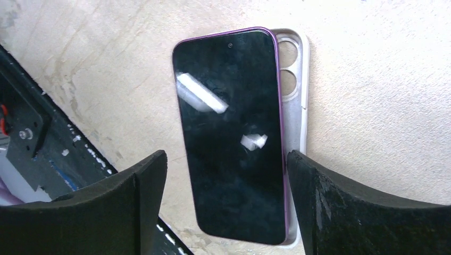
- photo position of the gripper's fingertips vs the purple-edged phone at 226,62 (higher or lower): lower
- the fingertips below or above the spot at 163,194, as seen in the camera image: above
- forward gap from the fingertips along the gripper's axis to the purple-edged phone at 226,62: 4.0 centimetres
